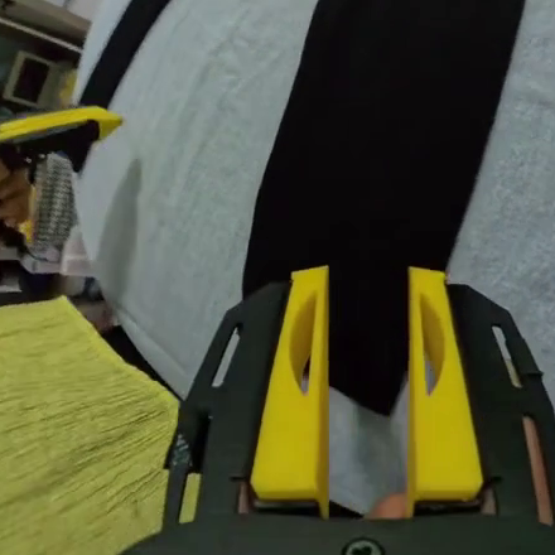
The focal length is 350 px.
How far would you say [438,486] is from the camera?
54mm

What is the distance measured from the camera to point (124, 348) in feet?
1.288

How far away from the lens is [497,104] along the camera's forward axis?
171 millimetres

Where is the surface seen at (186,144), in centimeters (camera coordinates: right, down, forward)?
(-9.6, -13.1, 34.1)

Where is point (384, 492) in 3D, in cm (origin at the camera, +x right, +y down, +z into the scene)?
(6.8, 15.3, 21.2)

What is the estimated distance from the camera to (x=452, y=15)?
0.607 feet

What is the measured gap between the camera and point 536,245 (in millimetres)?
159

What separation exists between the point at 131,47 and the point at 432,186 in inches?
19.09

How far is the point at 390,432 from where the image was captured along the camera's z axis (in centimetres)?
21.1

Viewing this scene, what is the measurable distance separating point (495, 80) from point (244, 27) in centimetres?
25.1

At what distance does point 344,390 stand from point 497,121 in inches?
8.00

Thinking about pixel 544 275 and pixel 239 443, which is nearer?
pixel 239 443

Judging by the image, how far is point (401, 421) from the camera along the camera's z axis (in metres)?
0.203

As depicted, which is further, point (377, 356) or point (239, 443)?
point (377, 356)

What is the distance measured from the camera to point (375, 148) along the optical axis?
0.720 ft

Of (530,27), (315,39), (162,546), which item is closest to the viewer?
(162,546)

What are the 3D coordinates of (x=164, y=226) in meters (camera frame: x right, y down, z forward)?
(-0.117, -0.052, 0.356)

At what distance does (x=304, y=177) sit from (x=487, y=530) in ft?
0.795

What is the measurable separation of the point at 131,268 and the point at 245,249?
0.179m

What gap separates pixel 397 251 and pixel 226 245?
0.150 m

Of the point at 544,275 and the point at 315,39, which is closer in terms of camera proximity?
the point at 544,275

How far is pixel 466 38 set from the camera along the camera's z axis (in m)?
0.180

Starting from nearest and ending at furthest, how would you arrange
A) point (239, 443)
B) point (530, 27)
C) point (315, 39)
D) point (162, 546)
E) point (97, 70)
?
point (162, 546) → point (239, 443) → point (530, 27) → point (315, 39) → point (97, 70)
